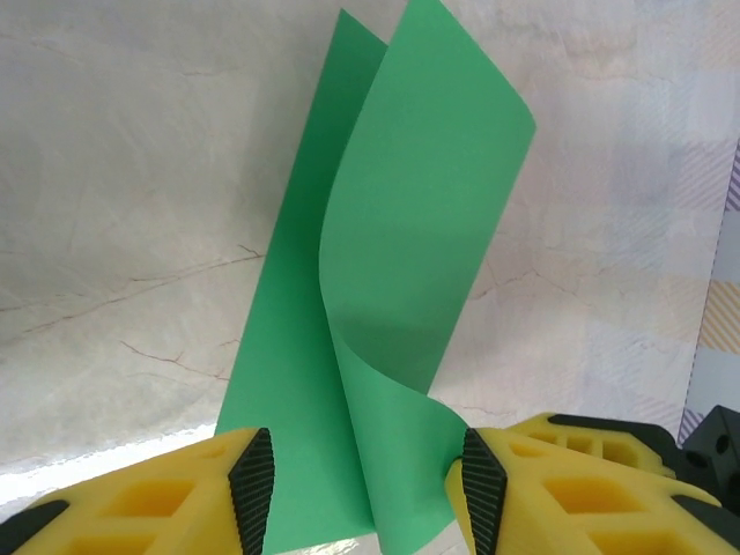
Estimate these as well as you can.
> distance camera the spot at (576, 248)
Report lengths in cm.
About 28.6 centimeters.
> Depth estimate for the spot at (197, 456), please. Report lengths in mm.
About 76 millimeters.
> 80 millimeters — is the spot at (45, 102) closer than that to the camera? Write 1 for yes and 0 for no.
0
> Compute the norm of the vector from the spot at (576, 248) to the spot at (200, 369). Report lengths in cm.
About 24.1 centimeters.
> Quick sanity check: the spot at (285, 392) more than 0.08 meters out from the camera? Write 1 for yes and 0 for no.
1
